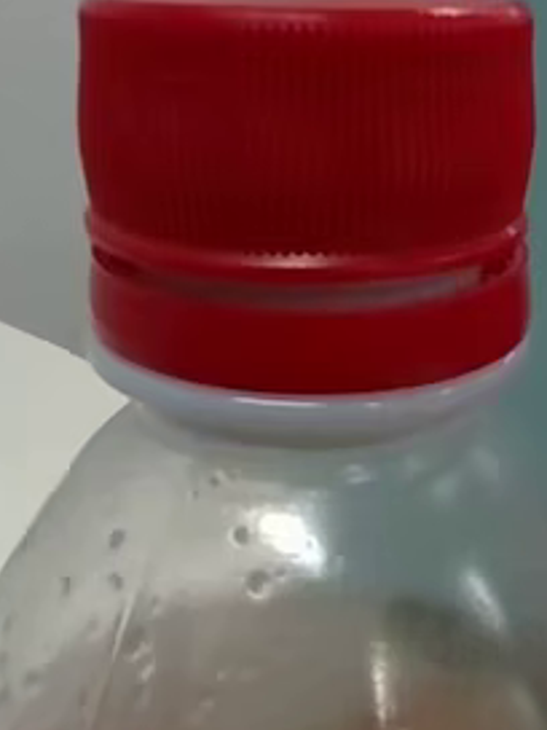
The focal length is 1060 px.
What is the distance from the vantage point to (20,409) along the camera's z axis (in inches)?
20.73

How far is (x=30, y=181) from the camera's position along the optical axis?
1443 millimetres

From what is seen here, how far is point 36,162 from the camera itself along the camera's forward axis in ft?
4.735

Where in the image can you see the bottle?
[301, 707]

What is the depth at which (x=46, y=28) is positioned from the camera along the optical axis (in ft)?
4.618

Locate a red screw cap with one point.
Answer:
(307, 183)

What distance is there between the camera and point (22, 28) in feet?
4.544
